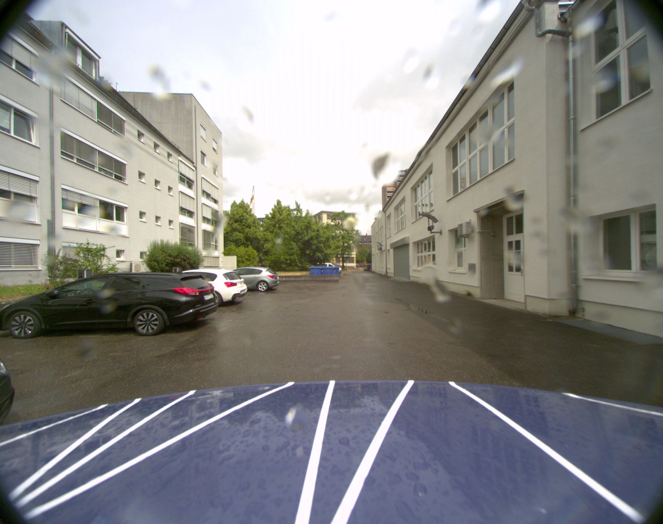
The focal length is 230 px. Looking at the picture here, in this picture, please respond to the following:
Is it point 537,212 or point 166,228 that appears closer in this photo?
point 537,212

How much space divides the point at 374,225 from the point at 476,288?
111ft

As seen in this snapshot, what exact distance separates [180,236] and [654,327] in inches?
1095

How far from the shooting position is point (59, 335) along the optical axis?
5.13 metres

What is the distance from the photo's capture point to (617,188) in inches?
194

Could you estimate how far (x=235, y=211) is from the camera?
41645 millimetres

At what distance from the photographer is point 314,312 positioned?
8.23m

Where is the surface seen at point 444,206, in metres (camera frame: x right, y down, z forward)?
(5.87, -3.03, 12.20)

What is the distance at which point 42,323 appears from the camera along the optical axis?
5061 mm

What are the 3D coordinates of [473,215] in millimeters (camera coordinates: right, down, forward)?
(5710, -2000, 9483)

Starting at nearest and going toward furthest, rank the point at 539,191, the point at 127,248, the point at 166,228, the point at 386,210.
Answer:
the point at 539,191, the point at 127,248, the point at 166,228, the point at 386,210

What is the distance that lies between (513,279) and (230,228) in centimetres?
3970

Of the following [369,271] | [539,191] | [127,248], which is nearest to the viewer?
[539,191]

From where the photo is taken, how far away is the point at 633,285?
4.97 meters

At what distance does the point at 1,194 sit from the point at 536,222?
2271cm

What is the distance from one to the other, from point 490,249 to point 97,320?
1206 centimetres

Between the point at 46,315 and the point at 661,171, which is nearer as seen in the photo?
the point at 661,171

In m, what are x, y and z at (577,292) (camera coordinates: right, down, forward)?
(6.05, 0.69, 5.76)

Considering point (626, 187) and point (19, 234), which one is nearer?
point (626, 187)

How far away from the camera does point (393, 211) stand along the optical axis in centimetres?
2579

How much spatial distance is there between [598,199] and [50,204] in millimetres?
21341

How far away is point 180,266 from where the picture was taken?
15.1m

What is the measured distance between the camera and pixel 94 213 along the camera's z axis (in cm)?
1419
